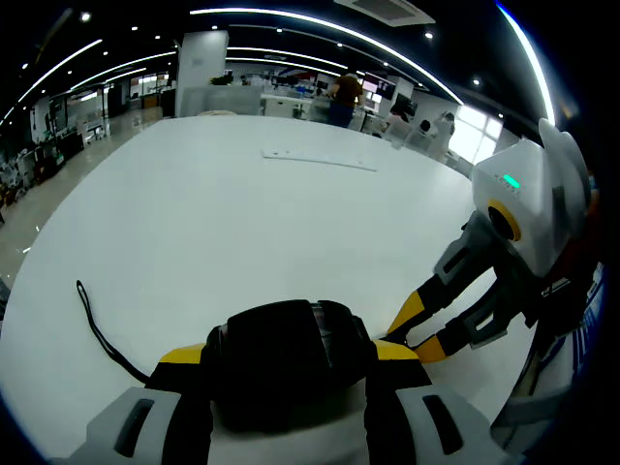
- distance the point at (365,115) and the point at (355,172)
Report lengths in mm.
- That's roughly 3576 millimetres.
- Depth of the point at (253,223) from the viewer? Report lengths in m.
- The depth is 0.242 metres.
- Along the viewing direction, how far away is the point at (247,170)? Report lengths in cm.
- It's 34.5 centimetres away.
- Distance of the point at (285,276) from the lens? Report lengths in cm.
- The depth is 19.5 centimetres.
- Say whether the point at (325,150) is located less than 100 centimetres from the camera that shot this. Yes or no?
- Yes.
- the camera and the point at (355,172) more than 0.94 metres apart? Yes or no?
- No.
